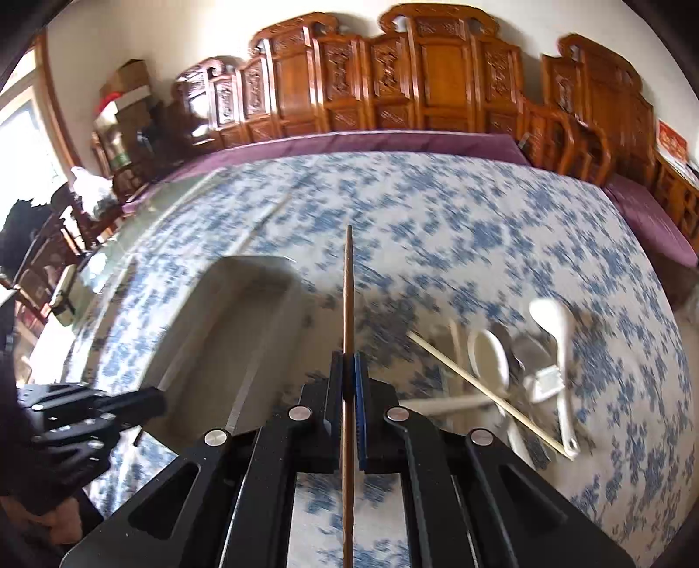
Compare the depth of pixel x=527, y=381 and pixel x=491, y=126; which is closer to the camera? pixel x=527, y=381
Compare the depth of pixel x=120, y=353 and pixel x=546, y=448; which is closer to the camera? pixel x=546, y=448
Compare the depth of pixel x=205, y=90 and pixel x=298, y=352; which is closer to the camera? pixel x=298, y=352
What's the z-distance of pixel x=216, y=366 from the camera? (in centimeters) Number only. 25.4
